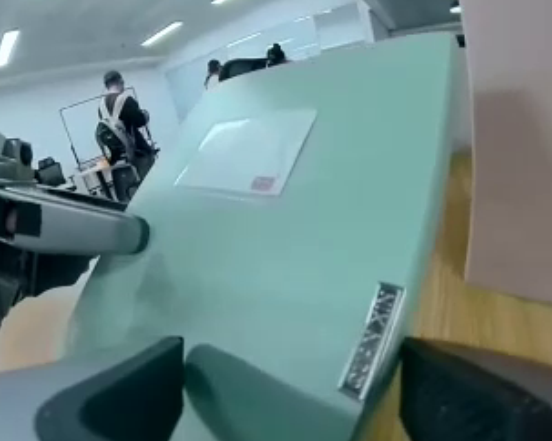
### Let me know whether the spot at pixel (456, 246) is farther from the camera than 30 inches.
No

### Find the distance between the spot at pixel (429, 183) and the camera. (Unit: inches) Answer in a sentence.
That's 3.1 inches.

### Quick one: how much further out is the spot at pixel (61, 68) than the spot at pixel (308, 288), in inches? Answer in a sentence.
It's 151.2 inches deeper.

